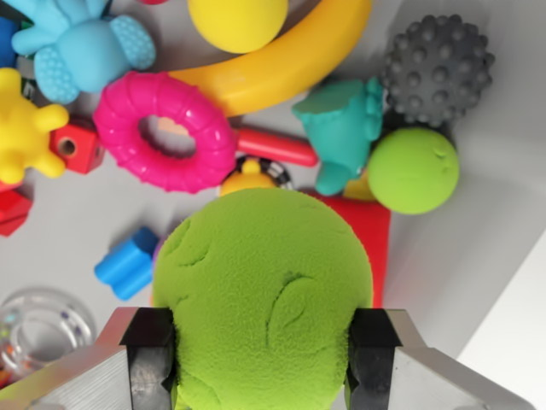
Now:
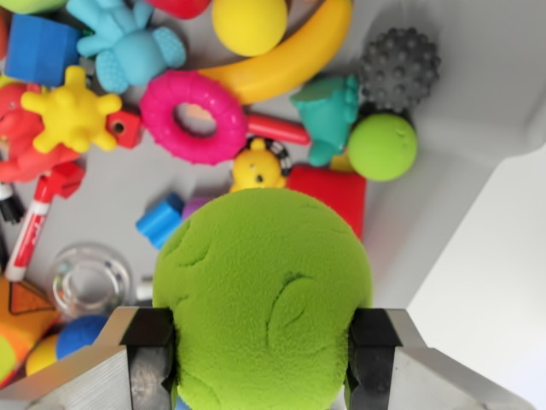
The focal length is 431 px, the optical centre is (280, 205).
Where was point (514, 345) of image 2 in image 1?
out of view
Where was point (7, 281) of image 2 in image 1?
out of view
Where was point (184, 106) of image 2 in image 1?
[154, 119]
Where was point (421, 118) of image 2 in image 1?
[463, 134]
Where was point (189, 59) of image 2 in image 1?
[160, 57]
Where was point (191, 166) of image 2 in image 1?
[165, 195]
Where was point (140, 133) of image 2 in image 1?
[98, 154]
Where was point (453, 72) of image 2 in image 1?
[507, 73]
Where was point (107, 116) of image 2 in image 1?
[52, 133]
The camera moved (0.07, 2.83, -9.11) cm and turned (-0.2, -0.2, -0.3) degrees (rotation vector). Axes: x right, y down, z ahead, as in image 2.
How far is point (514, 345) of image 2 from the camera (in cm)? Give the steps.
Same point in image 1: out of view, so can't triangulate
Estimated depth ≈ 51.0 cm
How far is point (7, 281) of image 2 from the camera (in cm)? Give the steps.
Same point in image 1: out of view, so can't triangulate
Estimated depth ≈ 45.2 cm
